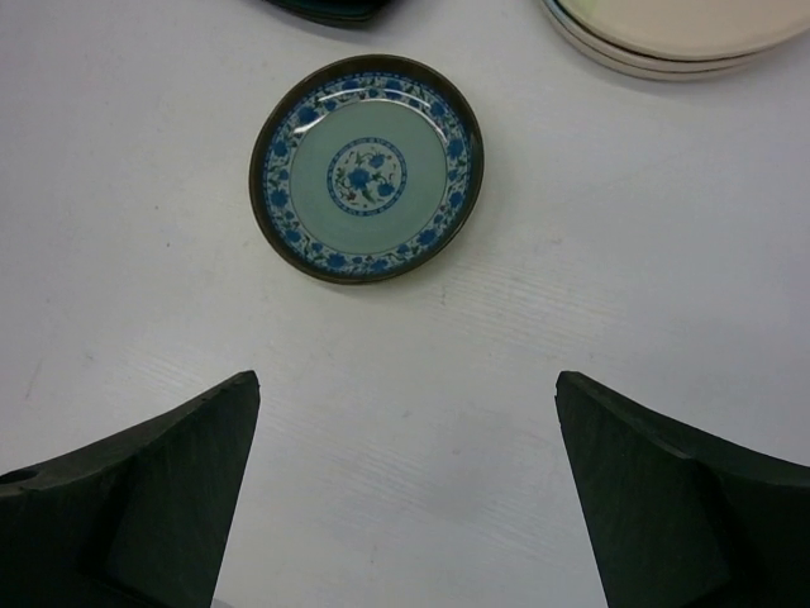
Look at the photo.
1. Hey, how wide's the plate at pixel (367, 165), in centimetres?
15.2 centimetres
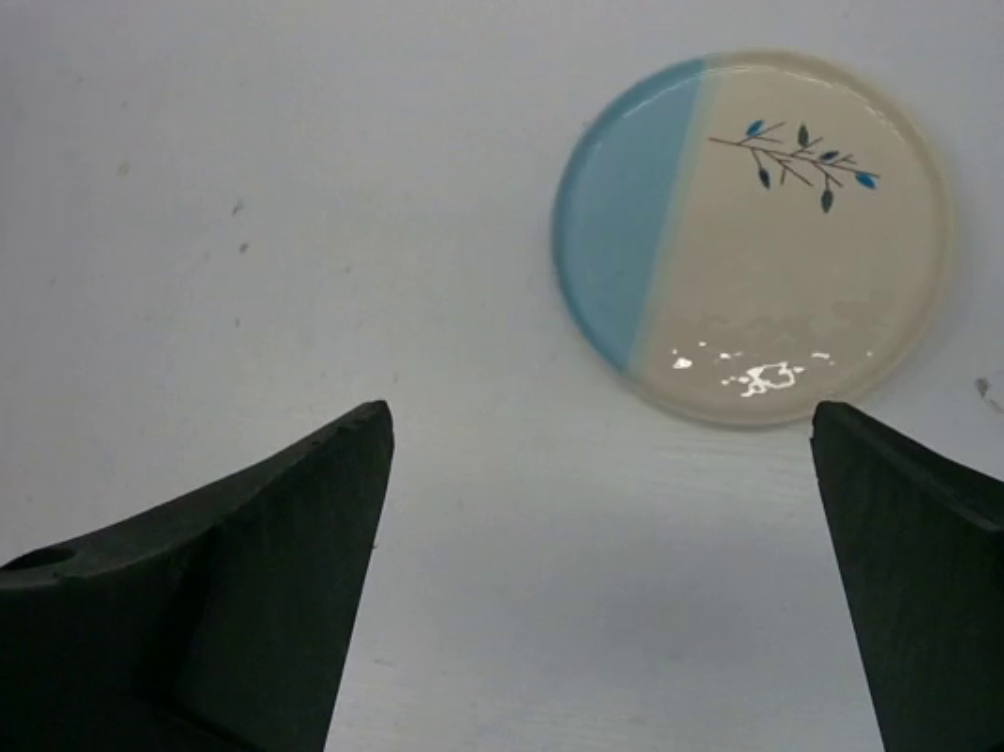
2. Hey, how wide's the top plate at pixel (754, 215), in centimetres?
21.1 centimetres
